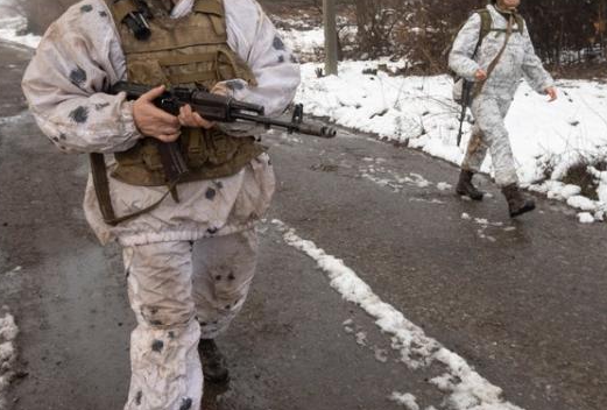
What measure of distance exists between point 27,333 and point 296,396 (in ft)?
5.68

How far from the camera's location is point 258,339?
319 centimetres

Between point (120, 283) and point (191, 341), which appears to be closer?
point (191, 341)

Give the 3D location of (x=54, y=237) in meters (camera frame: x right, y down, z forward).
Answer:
(-2.10, 0.27, 4.83)

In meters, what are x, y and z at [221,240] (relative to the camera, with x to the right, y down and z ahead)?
(-0.35, 0.15, 2.43)

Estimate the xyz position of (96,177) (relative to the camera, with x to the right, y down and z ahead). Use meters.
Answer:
(-0.78, -0.11, 2.13)

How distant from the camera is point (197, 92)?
1.95 metres

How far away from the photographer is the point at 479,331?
311cm

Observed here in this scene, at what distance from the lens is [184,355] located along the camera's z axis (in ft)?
7.02

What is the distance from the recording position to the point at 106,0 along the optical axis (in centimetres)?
206

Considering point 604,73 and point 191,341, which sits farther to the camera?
point 604,73

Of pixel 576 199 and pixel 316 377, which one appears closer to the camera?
pixel 316 377

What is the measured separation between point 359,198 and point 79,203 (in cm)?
282

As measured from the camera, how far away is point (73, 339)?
10.8 feet

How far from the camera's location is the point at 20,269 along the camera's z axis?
425 cm

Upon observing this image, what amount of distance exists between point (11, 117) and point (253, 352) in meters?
9.77

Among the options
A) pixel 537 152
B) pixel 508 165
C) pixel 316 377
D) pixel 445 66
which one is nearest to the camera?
pixel 316 377

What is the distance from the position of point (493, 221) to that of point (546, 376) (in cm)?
217

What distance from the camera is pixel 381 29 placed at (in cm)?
1477

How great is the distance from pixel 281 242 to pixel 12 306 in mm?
1890

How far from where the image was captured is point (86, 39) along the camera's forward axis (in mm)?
1989

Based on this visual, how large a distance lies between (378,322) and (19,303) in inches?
92.0

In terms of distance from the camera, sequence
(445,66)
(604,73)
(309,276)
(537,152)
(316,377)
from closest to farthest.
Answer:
(316,377), (309,276), (537,152), (604,73), (445,66)
